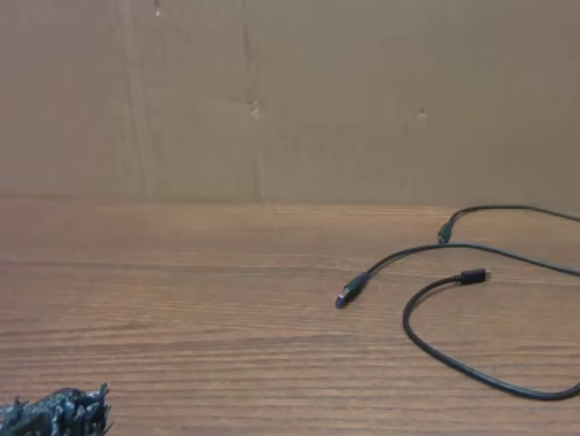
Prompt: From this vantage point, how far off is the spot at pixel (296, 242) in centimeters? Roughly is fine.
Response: 56 cm.

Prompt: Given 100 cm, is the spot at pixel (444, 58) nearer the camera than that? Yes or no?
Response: Yes.

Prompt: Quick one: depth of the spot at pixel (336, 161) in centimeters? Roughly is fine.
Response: 62 cm.

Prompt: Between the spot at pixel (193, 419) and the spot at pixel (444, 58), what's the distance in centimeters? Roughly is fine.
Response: 43 cm.

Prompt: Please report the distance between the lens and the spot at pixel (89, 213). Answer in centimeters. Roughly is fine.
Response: 66 cm.

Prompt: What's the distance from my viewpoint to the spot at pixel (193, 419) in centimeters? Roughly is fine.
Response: 34 cm.

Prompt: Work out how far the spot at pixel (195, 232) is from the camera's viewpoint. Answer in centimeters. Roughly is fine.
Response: 59 cm.

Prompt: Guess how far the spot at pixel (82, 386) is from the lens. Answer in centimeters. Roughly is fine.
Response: 38 cm.

